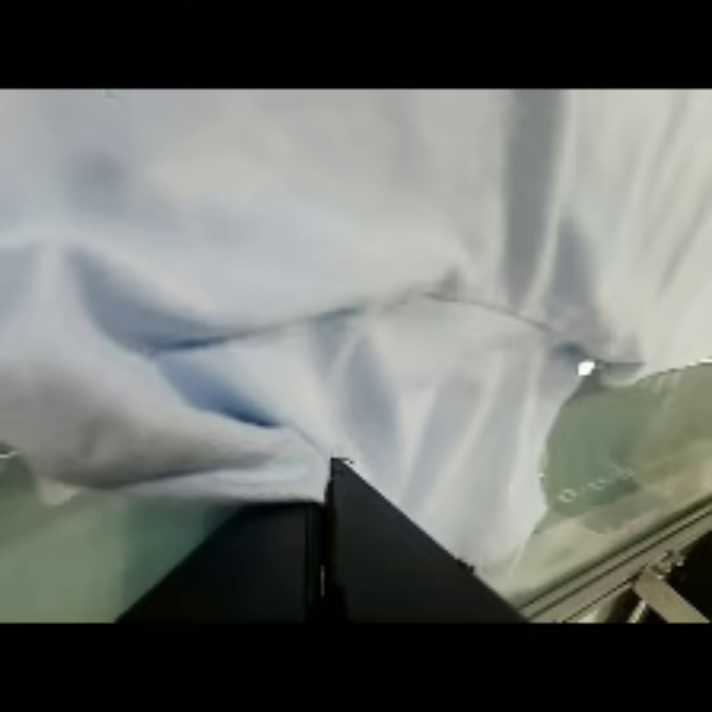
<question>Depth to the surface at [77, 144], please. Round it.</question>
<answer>5 inches.</answer>
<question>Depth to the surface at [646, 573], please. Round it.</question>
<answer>20 inches.</answer>
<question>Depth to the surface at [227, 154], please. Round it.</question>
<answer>6 inches.</answer>
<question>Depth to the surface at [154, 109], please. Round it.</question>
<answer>5 inches.</answer>
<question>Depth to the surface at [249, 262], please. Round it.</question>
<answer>6 inches.</answer>
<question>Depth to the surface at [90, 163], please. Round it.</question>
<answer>5 inches.</answer>
